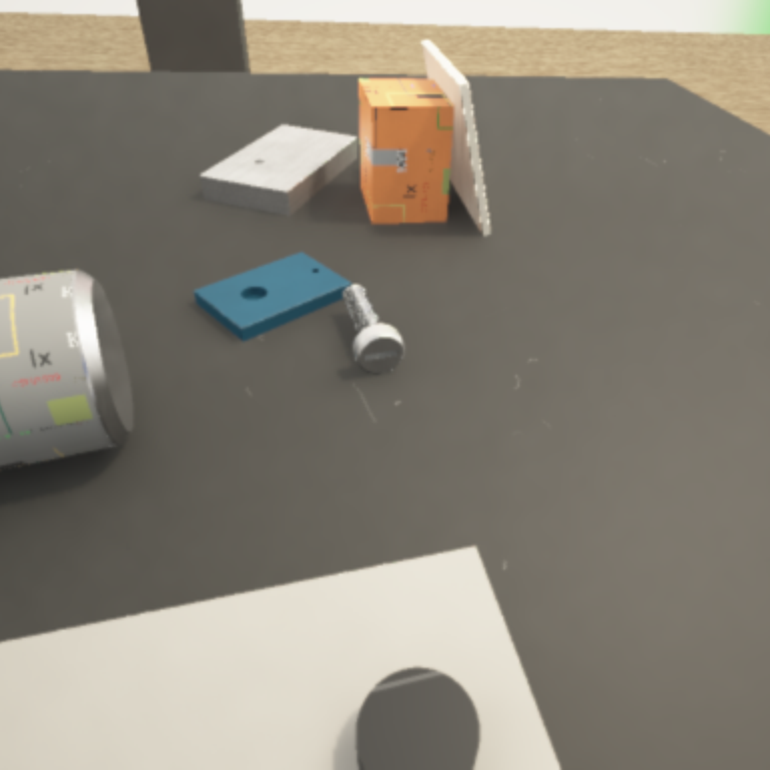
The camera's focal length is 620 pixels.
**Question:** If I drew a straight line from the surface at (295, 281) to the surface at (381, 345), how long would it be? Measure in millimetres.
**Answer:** approx. 83 mm

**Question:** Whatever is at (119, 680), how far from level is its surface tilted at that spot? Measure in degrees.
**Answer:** approx. 0 degrees

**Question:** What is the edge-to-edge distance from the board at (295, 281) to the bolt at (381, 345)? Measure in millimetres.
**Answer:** approx. 13 mm

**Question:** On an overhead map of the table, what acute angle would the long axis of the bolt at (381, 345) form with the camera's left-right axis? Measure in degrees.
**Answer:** approx. 74 degrees

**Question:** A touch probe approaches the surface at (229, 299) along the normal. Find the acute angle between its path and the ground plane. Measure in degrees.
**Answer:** approx. 90 degrees

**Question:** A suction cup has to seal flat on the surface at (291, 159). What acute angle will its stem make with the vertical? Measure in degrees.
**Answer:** approx. 0 degrees

